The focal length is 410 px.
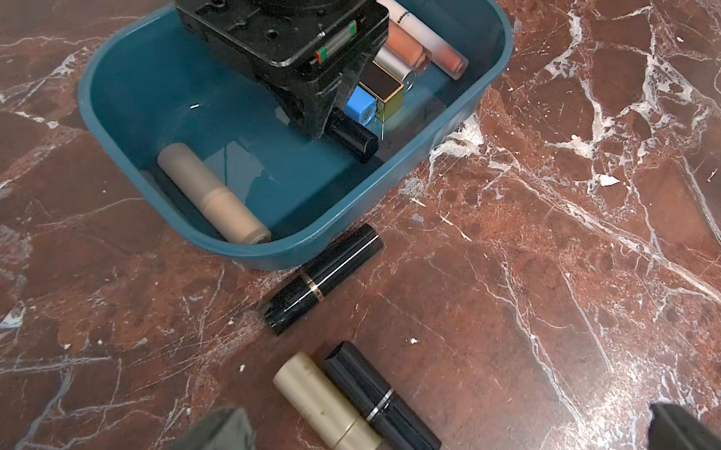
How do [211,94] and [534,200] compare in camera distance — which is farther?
[211,94]

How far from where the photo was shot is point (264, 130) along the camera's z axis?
312 mm

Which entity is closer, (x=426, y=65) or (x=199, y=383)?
(x=199, y=383)

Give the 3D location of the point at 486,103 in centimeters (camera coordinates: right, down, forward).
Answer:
(10.6, -9.6, 32.6)

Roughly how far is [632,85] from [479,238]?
216 millimetres

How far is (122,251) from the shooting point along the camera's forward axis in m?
0.29

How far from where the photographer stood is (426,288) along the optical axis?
272 millimetres

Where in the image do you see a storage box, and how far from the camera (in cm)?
(127, 102), 27.6 cm

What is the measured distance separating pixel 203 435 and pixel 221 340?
0.18 m

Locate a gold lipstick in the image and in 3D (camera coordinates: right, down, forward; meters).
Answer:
(327,417), at (-0.014, 0.094, 0.232)

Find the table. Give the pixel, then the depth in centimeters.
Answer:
(624, 210), 28.7 centimeters

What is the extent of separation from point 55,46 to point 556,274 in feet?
1.29

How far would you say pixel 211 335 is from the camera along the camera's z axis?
0.876ft

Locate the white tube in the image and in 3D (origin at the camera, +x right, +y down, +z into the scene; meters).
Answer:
[401,14], at (0.035, -0.164, 0.331)

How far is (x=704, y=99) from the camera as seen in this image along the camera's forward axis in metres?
0.33

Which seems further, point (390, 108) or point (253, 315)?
point (390, 108)

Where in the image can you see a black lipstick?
[354,137]

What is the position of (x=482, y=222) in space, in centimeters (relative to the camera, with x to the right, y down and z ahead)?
(8.9, -0.2, 28.7)

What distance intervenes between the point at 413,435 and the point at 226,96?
9.77 inches

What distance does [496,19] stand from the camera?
28.1 centimetres

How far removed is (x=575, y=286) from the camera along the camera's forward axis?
0.880 ft

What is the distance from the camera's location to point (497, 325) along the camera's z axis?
0.26 m
